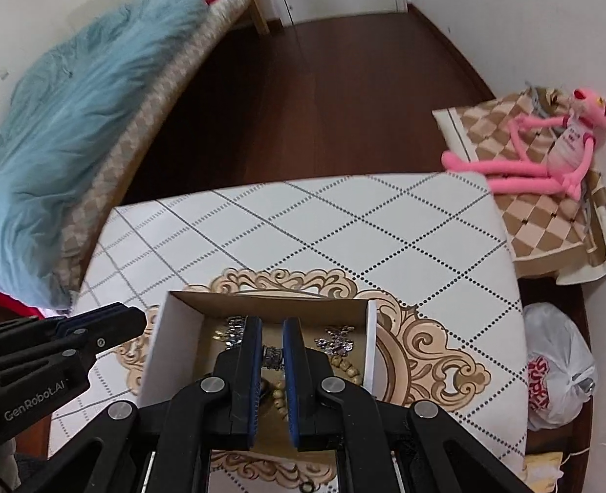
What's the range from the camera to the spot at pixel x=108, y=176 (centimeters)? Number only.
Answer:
54.4
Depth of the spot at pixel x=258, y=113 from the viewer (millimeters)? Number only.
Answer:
1241
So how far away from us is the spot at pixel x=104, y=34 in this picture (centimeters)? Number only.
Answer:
112.0
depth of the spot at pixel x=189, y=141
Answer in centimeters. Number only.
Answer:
125.4
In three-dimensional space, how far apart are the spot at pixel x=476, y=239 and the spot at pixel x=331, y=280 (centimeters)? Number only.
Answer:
16.2
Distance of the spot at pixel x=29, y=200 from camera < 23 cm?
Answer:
no
